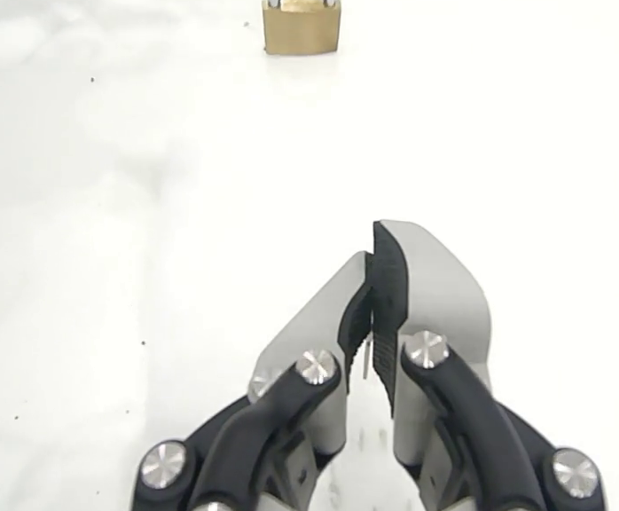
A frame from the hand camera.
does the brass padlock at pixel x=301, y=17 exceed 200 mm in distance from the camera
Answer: yep
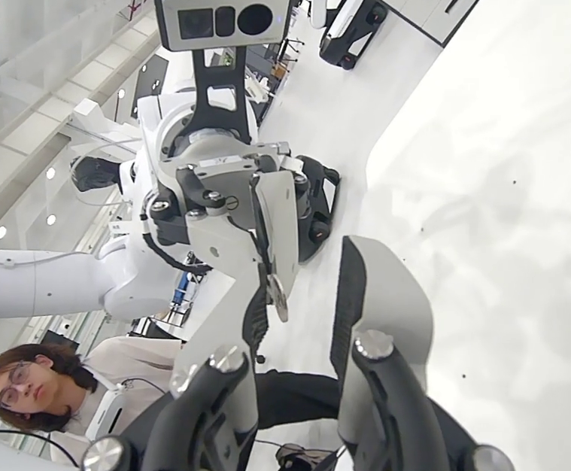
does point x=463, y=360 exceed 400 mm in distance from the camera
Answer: nope
